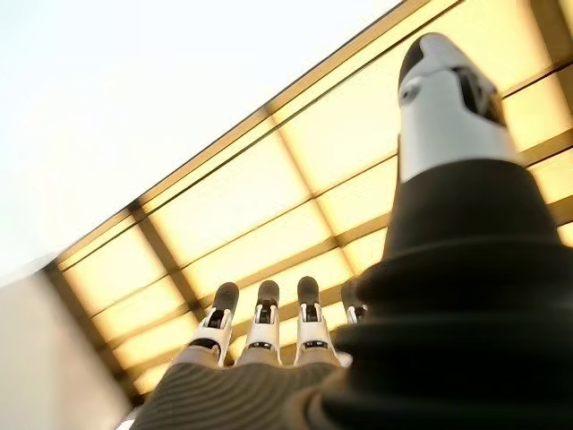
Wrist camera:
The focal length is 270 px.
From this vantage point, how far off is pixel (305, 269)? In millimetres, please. 804 mm
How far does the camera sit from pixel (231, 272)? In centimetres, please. 84.9 cm
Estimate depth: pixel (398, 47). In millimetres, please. 603 mm
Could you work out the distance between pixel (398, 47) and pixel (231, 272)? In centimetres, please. 71.9 cm
